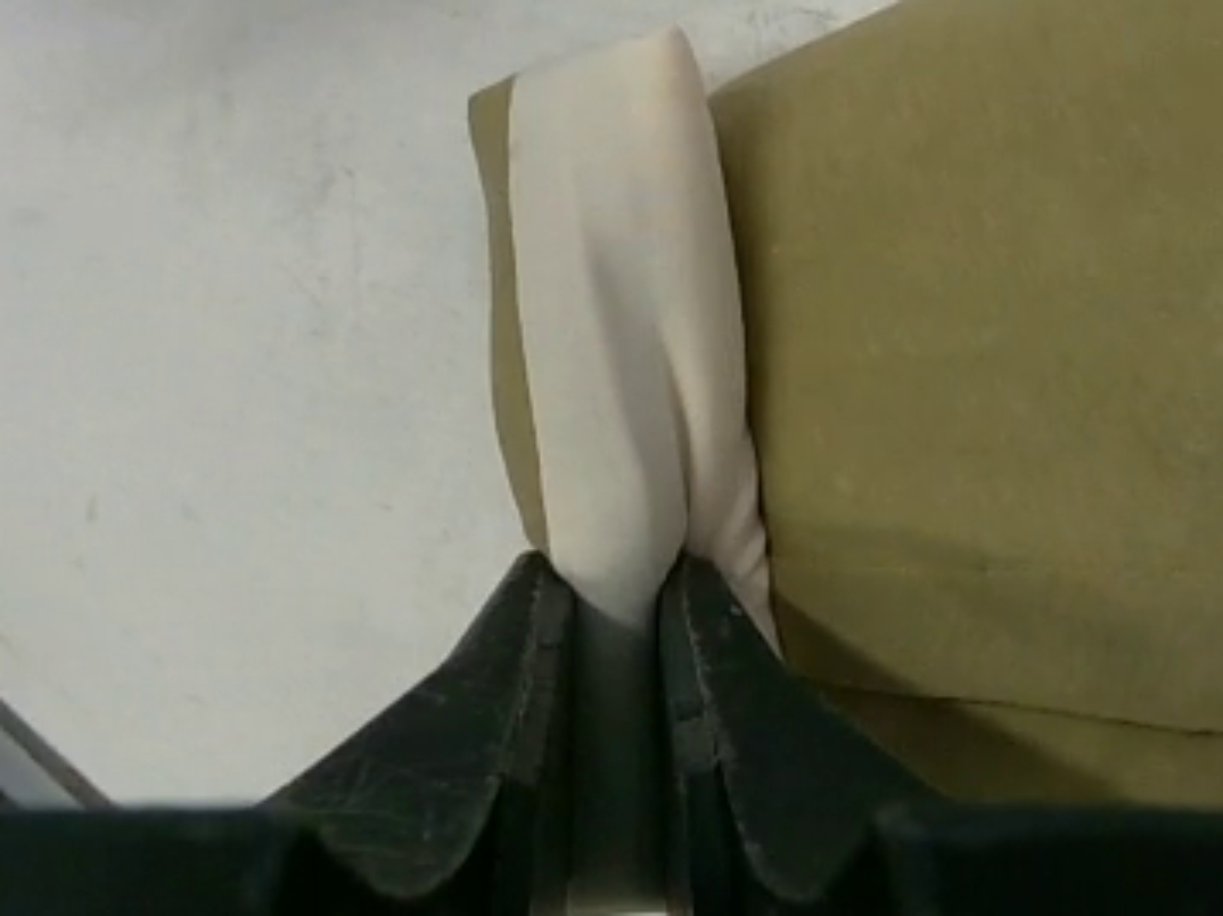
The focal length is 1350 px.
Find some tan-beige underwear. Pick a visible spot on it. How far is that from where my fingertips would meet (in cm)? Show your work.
Where the fingertips would meet: at (598, 568), depth ≈ 14.9 cm
Tan-beige underwear: at (620, 251), depth ≈ 13.5 cm
Ahead = object depth - fingertip depth = 13.5 - 14.9 = -1.4 cm
Right of the fingertips ≈ 0.2 cm
Down from the fingertips ≈ -3.3 cm
Total distance = √(ahead² + right² + down²) = √((-1.4)² + 0.2² + (-3.3)²) = 3.6 cm
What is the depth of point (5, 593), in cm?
23.9
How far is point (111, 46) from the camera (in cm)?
23.0
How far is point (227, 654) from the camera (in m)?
0.205
